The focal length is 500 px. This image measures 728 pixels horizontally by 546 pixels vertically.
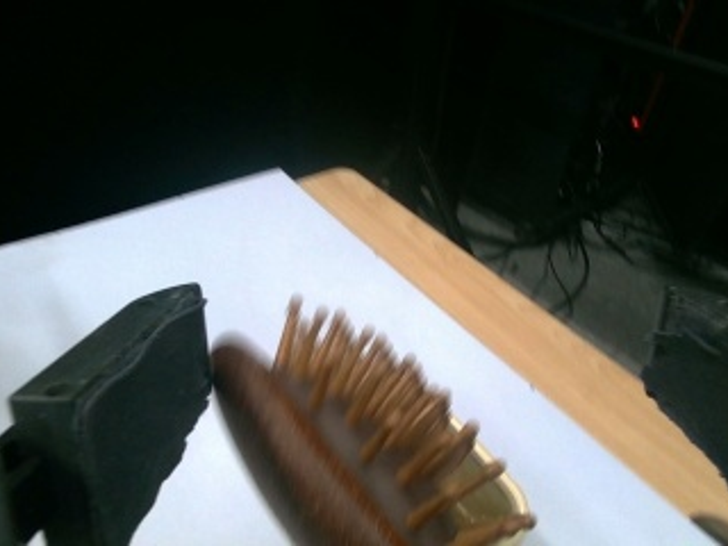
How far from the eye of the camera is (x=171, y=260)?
0.473m

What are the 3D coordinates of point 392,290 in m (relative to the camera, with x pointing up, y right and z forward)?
(-0.016, 0.027, 0.459)

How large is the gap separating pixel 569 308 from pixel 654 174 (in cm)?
61.7

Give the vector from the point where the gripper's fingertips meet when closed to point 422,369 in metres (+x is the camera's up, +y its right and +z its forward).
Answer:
(-0.070, 0.033, 0.277)

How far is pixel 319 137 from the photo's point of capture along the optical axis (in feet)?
4.258

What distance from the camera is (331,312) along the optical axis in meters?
0.434

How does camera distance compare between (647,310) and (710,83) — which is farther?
(647,310)

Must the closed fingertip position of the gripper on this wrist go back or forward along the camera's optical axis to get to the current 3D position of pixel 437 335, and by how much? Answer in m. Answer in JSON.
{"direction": "forward", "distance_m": 0.307}

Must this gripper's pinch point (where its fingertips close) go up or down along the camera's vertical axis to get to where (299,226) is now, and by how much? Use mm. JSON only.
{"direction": "up", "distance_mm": 56}

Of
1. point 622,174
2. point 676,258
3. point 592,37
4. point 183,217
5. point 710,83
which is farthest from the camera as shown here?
point 622,174

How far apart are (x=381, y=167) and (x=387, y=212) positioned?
97.2 cm

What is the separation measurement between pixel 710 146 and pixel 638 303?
19.08 inches

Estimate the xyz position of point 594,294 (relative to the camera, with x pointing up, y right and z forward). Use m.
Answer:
(-0.066, 0.705, 1.479)

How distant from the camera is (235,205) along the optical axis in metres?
0.549

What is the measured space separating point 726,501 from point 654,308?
4.199ft

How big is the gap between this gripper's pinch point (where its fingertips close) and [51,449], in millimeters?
74

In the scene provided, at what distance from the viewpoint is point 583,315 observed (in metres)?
1.408

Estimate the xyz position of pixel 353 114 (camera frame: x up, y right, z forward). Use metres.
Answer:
(0.431, -0.027, 1.349)

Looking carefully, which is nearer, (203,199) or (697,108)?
(203,199)

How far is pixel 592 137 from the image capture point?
1.580 metres

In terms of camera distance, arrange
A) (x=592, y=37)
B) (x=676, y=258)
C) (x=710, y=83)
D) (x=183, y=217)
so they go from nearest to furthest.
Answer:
(x=183, y=217)
(x=710, y=83)
(x=592, y=37)
(x=676, y=258)

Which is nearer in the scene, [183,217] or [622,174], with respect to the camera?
[183,217]

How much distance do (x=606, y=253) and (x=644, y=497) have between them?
4.854ft

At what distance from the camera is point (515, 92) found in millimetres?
1384

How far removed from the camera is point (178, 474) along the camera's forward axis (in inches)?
12.45

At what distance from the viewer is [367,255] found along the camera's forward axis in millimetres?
495

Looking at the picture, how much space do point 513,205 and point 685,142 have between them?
54.0cm
